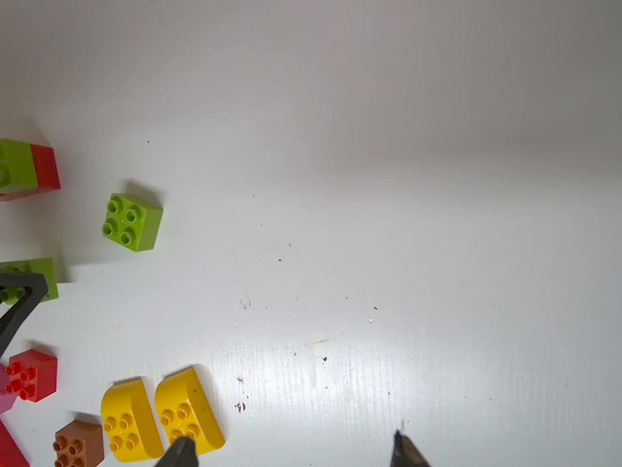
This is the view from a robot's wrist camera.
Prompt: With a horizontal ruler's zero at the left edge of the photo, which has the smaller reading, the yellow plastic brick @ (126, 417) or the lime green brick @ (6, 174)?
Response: The lime green brick.

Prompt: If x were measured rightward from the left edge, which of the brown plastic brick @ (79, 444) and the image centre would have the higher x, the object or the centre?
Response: The centre.

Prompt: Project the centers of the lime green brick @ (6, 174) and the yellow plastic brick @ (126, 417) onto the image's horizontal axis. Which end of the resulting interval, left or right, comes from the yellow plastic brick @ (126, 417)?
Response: Right.

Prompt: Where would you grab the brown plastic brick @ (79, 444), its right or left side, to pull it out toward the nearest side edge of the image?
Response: Left.

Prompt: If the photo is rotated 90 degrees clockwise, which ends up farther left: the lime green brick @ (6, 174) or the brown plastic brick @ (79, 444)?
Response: The brown plastic brick.

